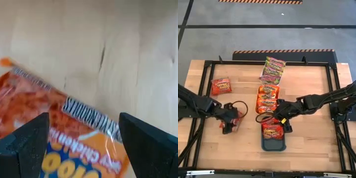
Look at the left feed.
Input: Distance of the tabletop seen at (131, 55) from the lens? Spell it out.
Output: One hundred ninety-one millimetres
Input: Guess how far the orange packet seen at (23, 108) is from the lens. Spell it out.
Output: One hundred twenty-three millimetres
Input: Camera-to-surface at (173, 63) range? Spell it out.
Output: Two hundred six millimetres
